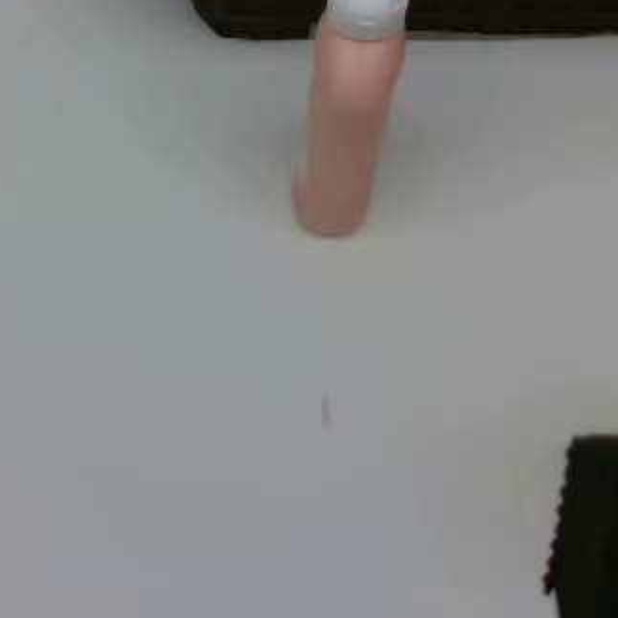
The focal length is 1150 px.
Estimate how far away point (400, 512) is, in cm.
38.9
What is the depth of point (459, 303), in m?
0.445
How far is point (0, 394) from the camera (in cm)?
41.8
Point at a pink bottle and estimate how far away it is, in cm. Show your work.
Position in the image: (360, 31)
Endpoints: (312, 85), (391, 97)
Size in pixels = √((391 - 312)² + (97 - 85)²) = 80 px
Physical size ≈ 2.8 cm
Distance = focal length × physical size / size in pixels = 1150 × 2.8 / 80 = 40.2 cm
